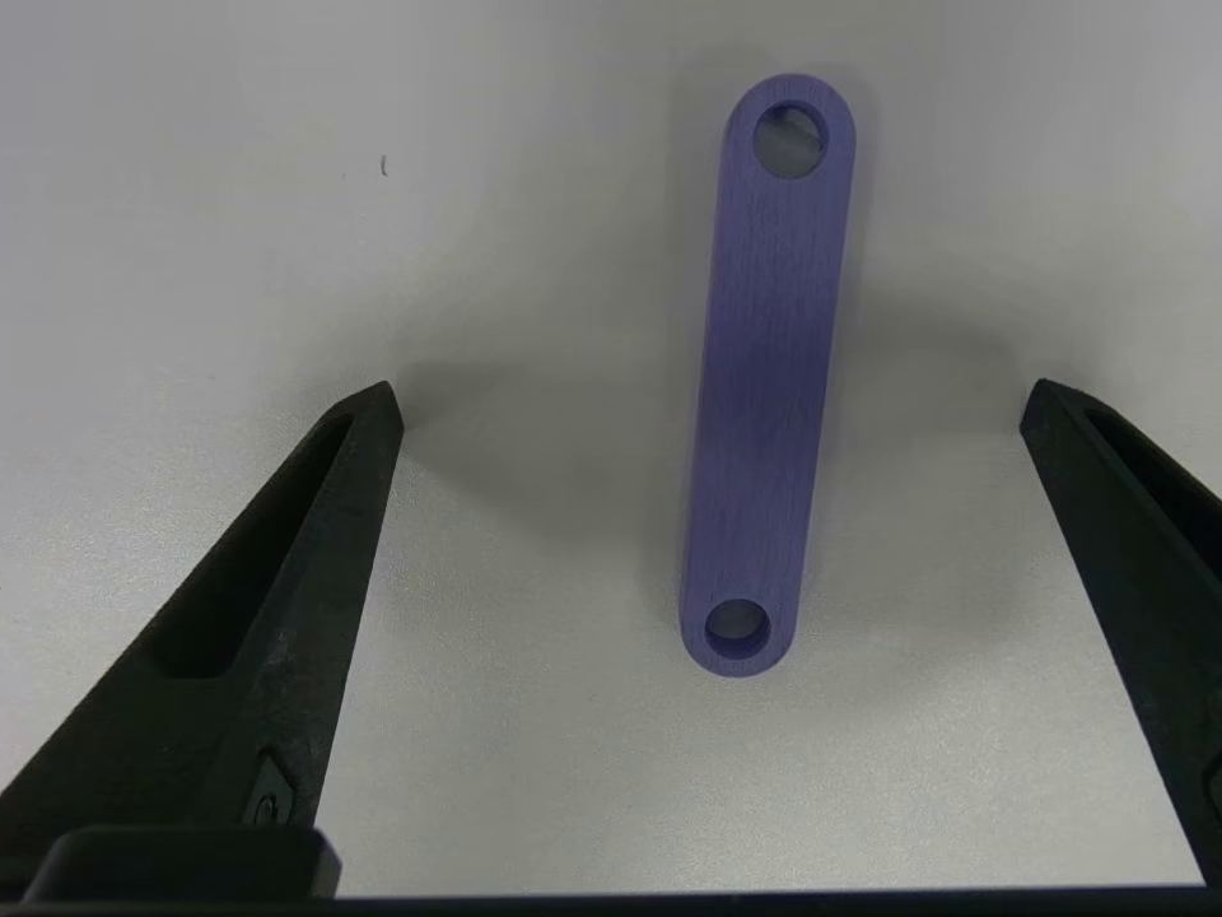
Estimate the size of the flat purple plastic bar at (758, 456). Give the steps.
Actual size ≈ 8.7 cm
Endpoints: (738, 676), (795, 75)
Size in the image = √((795 − 738)² + (676 − 75)²) = 604 px
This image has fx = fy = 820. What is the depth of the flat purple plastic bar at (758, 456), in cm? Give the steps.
Distance = focal length × actual size / size in the image = 820 × 8.7 / 604 = 11.8 cm
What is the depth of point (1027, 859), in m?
0.145
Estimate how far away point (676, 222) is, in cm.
12.1
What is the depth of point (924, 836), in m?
0.144
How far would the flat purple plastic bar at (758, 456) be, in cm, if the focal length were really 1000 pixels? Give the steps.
Distance = focal length × actual size / size in the image = 1000 × 8.7 / 604 = 14.4 cm
